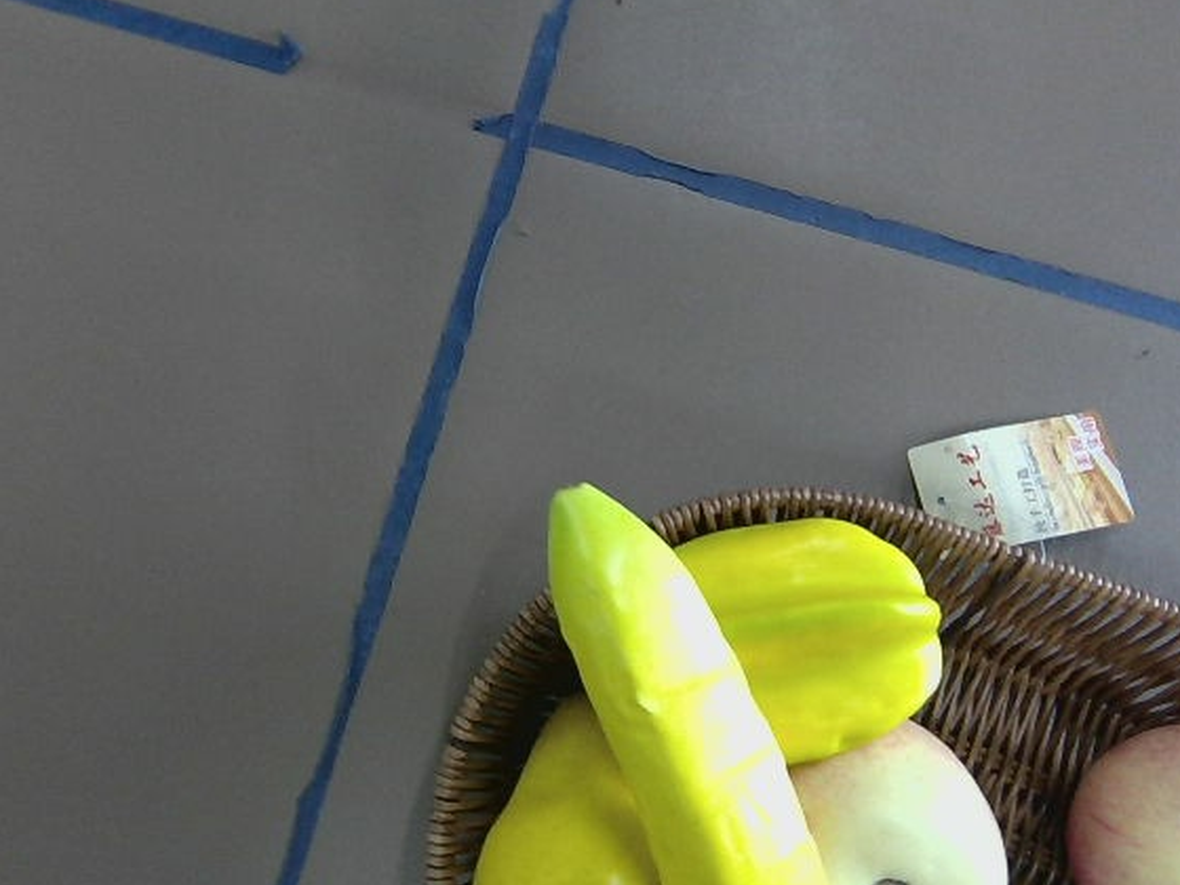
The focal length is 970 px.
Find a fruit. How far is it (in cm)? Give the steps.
Position in the image: (683, 721)
Edges: (619, 764), (762, 712)
Span in the image = √((762 − 619)² + (764 − 712)²) = 152 px
Actual span ≈ 3.9 cm
Distance from the camera = focal length × actual span / span in the image = 970 × 3.9 / 152 = 24.9 cm
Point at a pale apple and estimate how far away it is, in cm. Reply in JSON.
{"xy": [902, 822], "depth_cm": 27.1}
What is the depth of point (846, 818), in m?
0.272
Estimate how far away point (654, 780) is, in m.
0.241
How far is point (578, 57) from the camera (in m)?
0.364
